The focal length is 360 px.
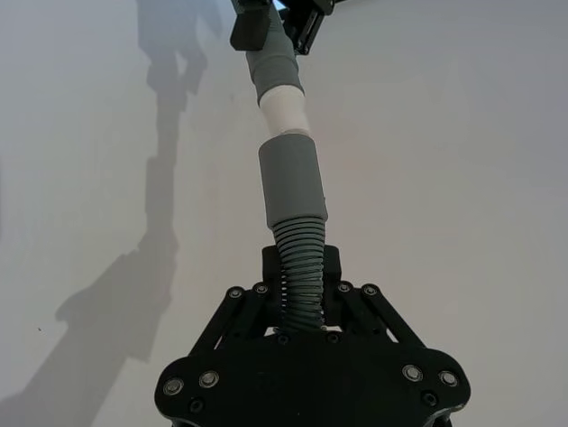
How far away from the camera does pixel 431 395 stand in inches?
4.05

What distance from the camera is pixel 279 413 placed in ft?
0.314

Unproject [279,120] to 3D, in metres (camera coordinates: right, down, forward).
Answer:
(-0.003, -0.053, 0.203)

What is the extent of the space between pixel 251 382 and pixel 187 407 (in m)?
0.019

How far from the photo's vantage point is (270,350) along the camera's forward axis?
11.5cm

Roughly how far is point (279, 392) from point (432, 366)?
0.159 ft

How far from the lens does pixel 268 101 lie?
21.1 centimetres

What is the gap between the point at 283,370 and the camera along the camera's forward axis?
0.355 ft

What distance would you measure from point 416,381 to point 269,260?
8.2 cm

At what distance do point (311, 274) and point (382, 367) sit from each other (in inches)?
2.18

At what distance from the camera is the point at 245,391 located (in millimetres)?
101

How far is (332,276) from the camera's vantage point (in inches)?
6.29

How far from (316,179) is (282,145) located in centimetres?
2.4

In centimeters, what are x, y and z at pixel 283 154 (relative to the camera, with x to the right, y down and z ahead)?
(0.0, -3.0, 17.9)

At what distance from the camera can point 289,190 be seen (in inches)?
6.79

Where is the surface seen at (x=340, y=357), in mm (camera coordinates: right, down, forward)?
(18, 46, 113)

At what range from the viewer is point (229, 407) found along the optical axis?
0.315ft

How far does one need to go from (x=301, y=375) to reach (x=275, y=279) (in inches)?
2.27
